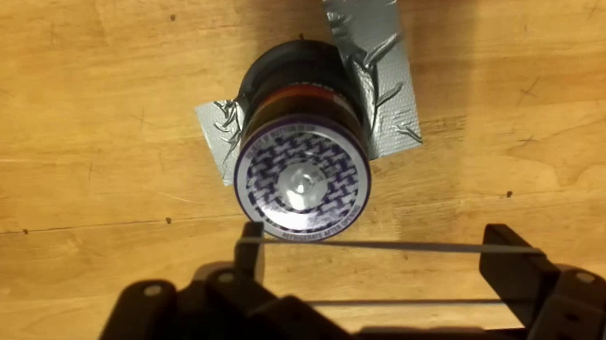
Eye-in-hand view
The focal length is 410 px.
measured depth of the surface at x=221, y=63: 30.4 centimeters
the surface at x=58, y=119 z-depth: 32.5 centimeters
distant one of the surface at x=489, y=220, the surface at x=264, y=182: the surface at x=489, y=220
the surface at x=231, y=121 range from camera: 32.0 centimeters
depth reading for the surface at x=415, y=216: 35.2 centimeters
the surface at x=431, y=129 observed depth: 32.1 centimeters
